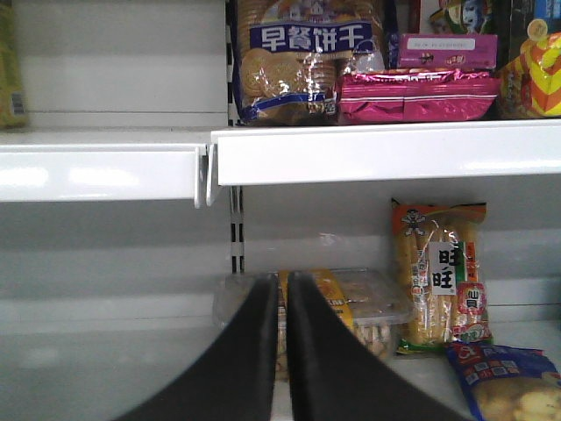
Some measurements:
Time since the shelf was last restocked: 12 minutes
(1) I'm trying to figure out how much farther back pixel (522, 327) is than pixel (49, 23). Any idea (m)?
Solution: Relative to pixel (49, 23), pixel (522, 327) is further back by 0.087 metres.
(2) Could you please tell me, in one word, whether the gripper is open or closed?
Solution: Closed
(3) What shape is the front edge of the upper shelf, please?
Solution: A long, straight horizontal strip
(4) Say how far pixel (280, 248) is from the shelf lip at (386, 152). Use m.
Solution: Taking depth into account, pixel (280, 248) and the shelf lip at (386, 152) are 0.402 metres apart.
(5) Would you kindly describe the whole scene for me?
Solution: The photo shows white store-style shelving holding a number of packaged goods, with several colourful packets on the upper shelf and a few more items on the lower one. A dark, blurry shape rises from the bottom of the view in front of the shelves. Much of the left side of the lower shelf is empty.
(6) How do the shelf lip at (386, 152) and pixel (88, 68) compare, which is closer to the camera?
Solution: Of the shelf lip at (386, 152) and pixel (88, 68), nearest the camera position is the shelf lip at (386, 152).
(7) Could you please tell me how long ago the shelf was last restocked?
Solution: 12 minutes ago
